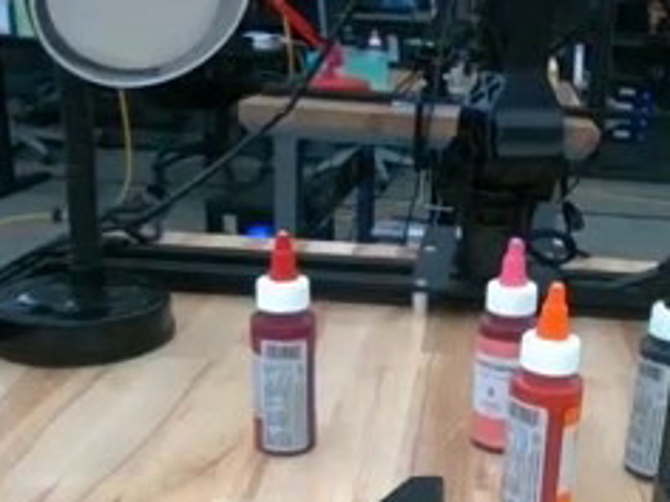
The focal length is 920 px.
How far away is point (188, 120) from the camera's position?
348.6cm

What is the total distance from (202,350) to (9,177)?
3.649 m

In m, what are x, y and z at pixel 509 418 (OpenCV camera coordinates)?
(0.082, 0.079, 0.422)

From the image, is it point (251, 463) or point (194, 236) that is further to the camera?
point (194, 236)

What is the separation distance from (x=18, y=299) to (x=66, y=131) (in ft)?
0.396

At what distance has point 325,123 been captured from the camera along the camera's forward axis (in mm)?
1711

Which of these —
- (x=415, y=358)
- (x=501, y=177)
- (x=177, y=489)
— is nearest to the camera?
(x=177, y=489)

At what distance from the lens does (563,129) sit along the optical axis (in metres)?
0.689

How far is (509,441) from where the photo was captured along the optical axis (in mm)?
424

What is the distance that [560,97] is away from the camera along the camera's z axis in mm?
727

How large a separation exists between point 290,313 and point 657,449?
0.210 metres

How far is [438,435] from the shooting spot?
0.530 metres

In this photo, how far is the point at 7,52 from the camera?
13.166 ft

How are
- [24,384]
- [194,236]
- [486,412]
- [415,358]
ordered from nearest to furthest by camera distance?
[486,412] < [24,384] < [415,358] < [194,236]

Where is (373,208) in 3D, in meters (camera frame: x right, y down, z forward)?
(0.099, -0.098, 2.253)

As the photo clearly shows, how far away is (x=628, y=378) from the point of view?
0.614 m

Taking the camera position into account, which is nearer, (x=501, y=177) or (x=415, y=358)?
(x=415, y=358)

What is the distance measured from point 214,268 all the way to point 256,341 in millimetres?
308

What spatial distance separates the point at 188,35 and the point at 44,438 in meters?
0.247

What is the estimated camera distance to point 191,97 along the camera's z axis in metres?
3.129

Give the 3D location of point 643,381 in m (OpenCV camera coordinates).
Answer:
(0.164, 0.069, 0.468)

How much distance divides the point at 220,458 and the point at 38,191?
379.3cm
